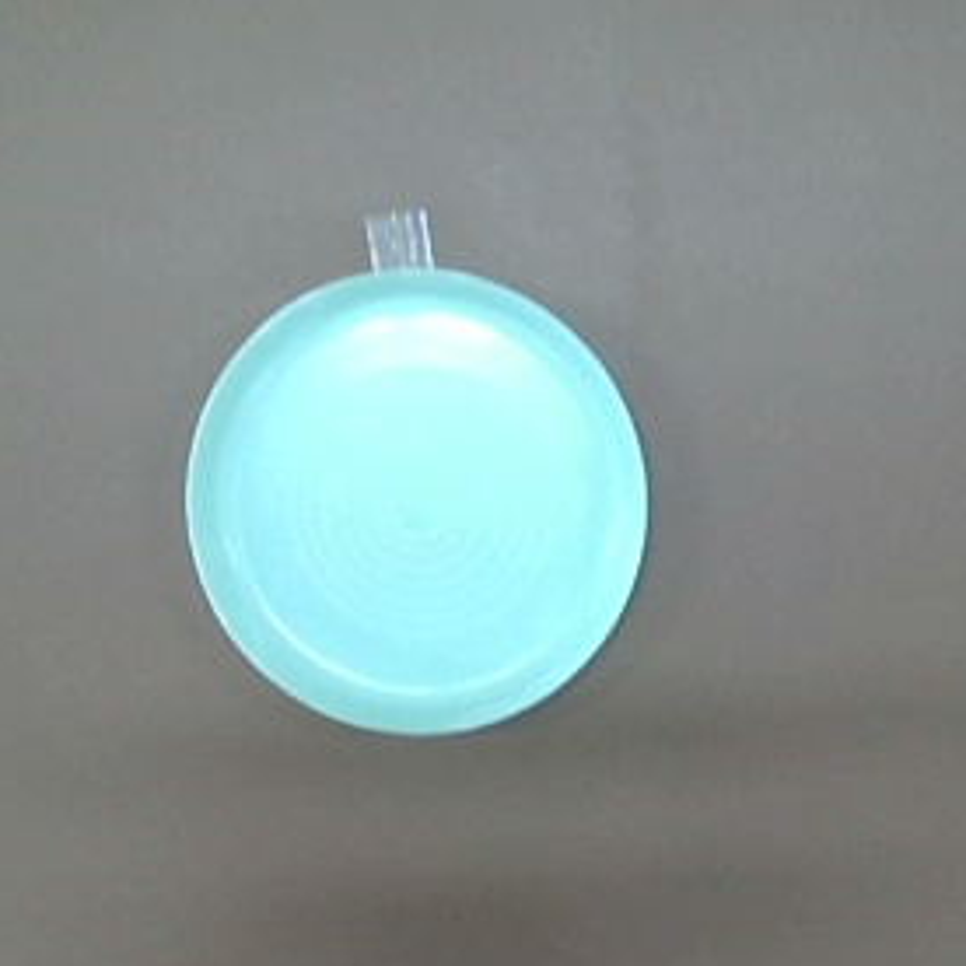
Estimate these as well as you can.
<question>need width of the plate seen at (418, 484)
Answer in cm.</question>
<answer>18.7 centimetres</answer>
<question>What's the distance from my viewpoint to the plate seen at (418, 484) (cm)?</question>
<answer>55.6 centimetres</answer>
